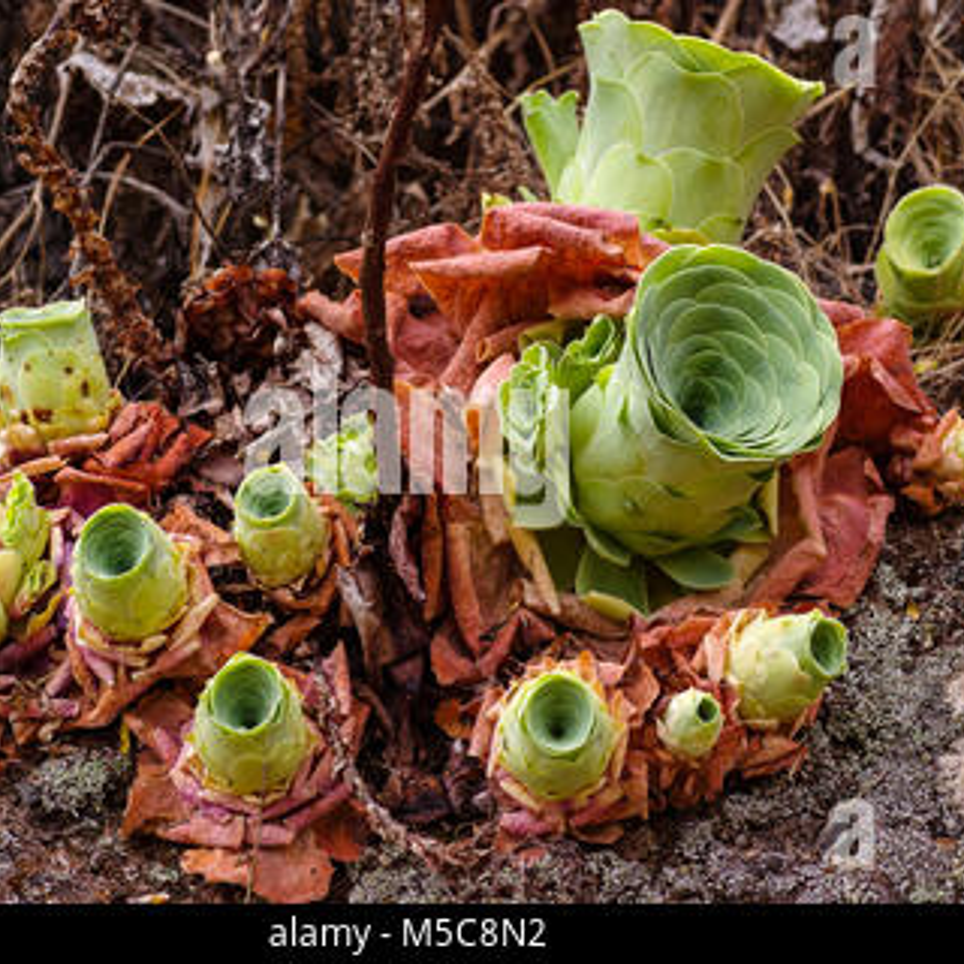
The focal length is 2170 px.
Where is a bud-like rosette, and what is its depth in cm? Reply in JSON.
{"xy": [673, 423], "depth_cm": 60.5}
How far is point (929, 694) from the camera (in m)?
0.653
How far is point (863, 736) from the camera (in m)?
0.642
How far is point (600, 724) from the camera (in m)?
0.590
